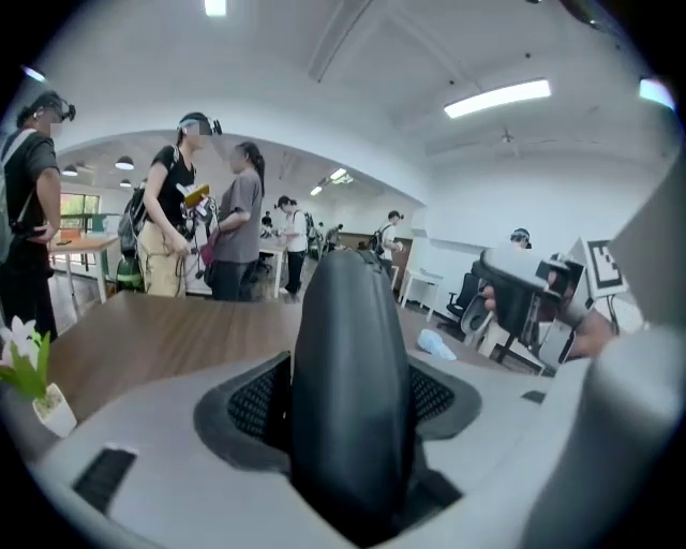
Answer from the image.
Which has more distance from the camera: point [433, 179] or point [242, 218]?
The farther one is point [433, 179].
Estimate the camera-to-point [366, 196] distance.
Depth: 5.17 m.
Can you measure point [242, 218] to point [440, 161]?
Estimated: 3.78 m.
